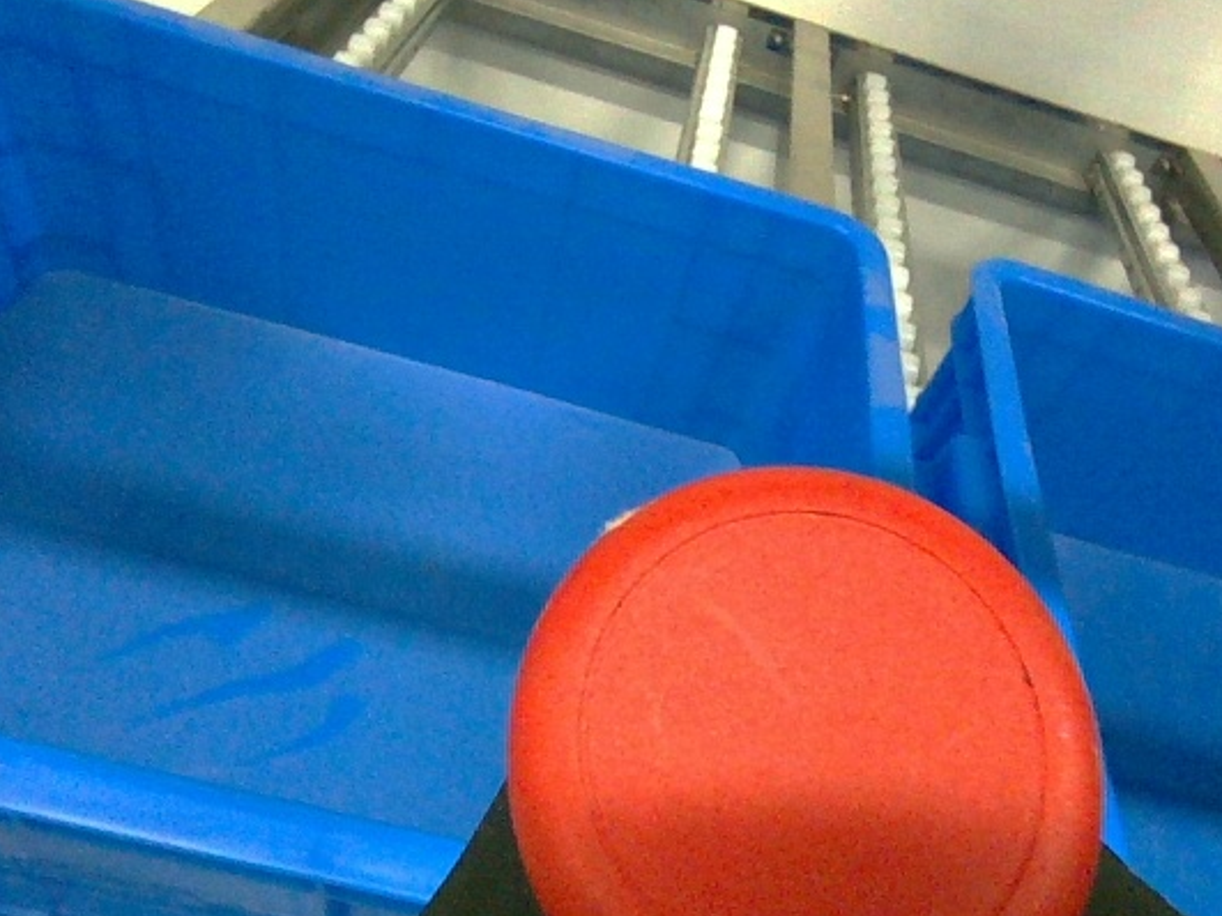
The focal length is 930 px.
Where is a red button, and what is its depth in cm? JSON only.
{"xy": [808, 733], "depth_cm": 6.1}
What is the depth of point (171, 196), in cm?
44.7
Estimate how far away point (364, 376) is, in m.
0.493
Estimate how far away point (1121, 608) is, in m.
0.529
